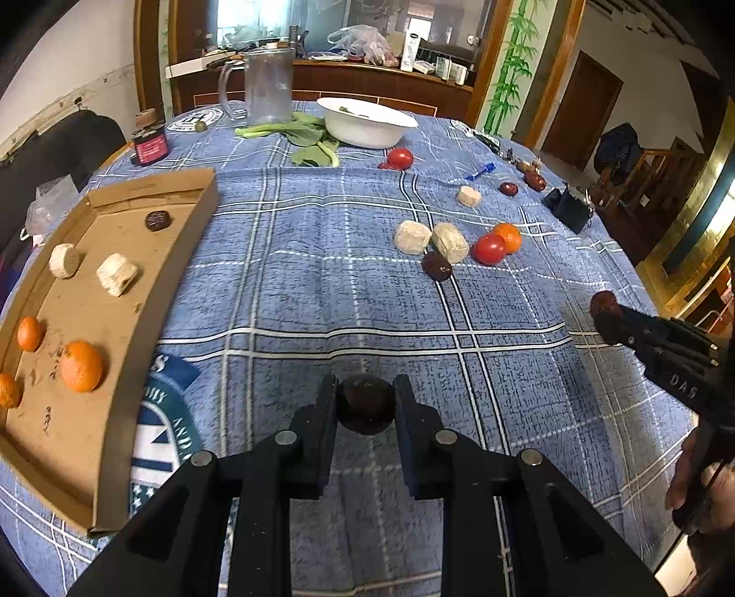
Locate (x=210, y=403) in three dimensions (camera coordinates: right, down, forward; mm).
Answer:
(-90, 54, 138)

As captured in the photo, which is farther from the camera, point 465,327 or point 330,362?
point 465,327

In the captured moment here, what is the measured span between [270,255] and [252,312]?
0.184 feet

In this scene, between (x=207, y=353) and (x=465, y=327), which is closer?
(x=207, y=353)

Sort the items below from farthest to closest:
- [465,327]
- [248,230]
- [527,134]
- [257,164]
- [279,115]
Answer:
[527,134] → [279,115] → [257,164] → [248,230] → [465,327]

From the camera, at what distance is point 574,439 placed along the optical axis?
151 mm

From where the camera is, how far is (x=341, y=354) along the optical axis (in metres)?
0.17

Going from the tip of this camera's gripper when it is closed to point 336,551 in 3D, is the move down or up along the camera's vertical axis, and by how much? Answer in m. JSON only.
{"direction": "down", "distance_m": 0.088}

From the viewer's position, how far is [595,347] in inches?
8.15

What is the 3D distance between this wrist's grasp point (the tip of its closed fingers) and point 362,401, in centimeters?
2.5

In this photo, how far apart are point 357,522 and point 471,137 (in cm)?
63.7

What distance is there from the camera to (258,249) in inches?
8.51

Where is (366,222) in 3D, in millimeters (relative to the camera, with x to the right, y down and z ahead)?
(0, -80, 253)

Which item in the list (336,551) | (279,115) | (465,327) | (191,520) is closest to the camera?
(191,520)

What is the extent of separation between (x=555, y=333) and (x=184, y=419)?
284 mm

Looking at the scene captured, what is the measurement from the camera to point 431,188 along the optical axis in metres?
0.32

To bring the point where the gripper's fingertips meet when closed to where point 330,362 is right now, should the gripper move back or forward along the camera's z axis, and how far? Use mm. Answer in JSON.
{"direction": "forward", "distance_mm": 37}

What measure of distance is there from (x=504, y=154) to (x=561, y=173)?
12.098ft

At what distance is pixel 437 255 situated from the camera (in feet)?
0.72

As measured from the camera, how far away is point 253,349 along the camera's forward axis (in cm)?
16.4

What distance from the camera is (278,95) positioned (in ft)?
1.09

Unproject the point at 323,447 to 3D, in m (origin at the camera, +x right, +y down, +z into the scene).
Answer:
(-0.013, 0.042, 0.078)

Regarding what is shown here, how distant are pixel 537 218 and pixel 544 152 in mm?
4554

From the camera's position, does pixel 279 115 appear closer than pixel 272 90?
No

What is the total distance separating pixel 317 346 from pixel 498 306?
15.0 cm

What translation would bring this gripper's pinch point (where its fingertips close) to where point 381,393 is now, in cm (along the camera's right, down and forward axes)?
(0.6, -0.1, -2.2)

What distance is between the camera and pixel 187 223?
179 millimetres
